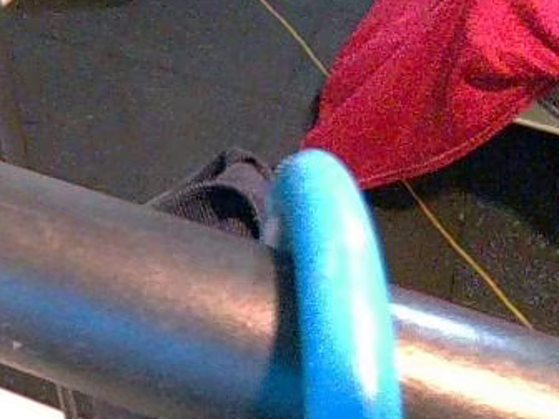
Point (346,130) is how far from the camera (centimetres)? 136.8 centimetres
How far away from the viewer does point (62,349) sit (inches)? 2.4 inches
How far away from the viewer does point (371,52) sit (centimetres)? 140.2 centimetres
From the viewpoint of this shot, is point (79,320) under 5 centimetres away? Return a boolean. False
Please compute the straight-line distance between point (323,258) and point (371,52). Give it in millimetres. 1393 millimetres
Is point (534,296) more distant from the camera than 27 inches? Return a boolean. True
